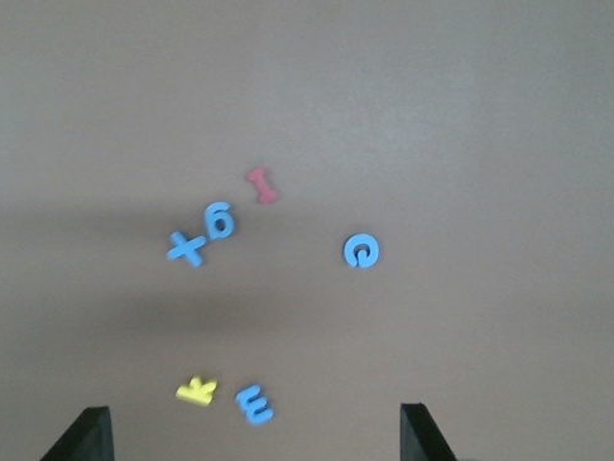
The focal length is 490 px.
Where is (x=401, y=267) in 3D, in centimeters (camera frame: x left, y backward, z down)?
(-8.8, -46.4, 3.4)

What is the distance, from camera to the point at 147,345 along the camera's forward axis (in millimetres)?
464

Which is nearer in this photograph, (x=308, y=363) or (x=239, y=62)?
(x=239, y=62)

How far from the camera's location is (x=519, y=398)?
485mm

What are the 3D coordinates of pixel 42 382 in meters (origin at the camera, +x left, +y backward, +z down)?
(0.259, -0.464, 0.148)

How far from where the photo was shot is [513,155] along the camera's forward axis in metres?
0.45

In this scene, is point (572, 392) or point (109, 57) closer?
point (109, 57)

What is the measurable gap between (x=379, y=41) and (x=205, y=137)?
17.7 centimetres

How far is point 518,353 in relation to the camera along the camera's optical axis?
479mm

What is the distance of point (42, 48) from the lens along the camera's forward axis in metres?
0.42

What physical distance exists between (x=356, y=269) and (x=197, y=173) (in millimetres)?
172

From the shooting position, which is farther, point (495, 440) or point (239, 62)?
point (495, 440)

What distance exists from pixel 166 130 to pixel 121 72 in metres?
0.06

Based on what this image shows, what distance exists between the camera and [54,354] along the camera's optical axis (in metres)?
0.46

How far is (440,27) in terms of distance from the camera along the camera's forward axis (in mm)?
435

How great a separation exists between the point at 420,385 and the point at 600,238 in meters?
0.22

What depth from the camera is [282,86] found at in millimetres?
437

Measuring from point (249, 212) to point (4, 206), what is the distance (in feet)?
0.75

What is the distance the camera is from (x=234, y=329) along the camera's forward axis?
46.6cm

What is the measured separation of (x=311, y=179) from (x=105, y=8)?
0.774 ft

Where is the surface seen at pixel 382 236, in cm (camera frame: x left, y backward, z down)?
(-7.0, -45.9, 0.6)
